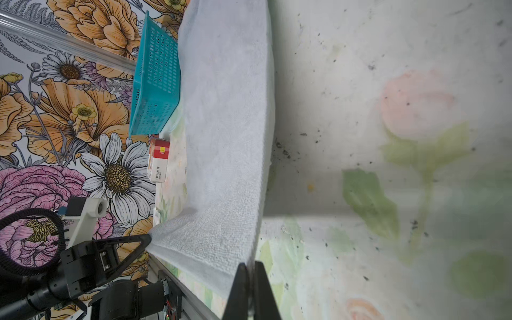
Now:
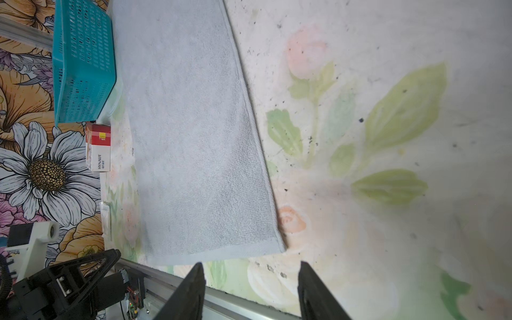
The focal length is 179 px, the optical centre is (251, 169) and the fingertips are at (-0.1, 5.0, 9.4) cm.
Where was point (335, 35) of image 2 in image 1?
[473, 87]
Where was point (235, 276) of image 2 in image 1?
out of view
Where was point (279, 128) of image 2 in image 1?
[361, 194]
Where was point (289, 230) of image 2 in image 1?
out of view
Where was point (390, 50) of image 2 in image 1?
out of view
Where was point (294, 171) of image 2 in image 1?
[381, 258]
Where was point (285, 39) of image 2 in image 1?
[380, 84]
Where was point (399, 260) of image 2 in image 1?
out of view
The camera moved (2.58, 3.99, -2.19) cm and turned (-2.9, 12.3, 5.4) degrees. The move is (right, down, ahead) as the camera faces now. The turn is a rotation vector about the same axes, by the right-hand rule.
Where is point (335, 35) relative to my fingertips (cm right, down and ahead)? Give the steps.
Same point in image 1: (473, 87)
Lens distortion: small
Without the rotation = (473, 87) rotated by (2.9, -12.3, -5.4) degrees = (392, 77)
Parallax in x = 392 - 335 = 57 px
Pixels from centre = 392 - 251 = 141 px
Depth = (focal length * move right - pixels from centre * move ahead) / parallax = (179 * 2.58 - 141 * (-2.19)) / 57 = (461.82 - (-308.79)) / 57 = 770.61 / 57 = 13.5 cm
Right of the camera ~ 6.4 cm
Down from the camera ~ -9.5 cm
Offset = (right, down, depth) - fingertips = (6.4, -9.5, 13.5) - (-0.1, 5.0, 9.4) = (6.5, -14.5, 4.1) cm
If I closed now, would that point be between the fingertips? no
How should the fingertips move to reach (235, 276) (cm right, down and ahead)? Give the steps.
Same point in image 1: out of view, so can't triangulate
Estimated depth ~ 21.1 cm
Right of the camera ~ -1.8 cm
Down from the camera ~ 11.7 cm
Offset = (right, down, depth) - fingertips = (-1.8, 11.7, 21.1) - (-0.1, 5.0, 9.4) = (-1.7, 6.7, 11.7) cm
If I closed now, would that point be between the fingertips? no
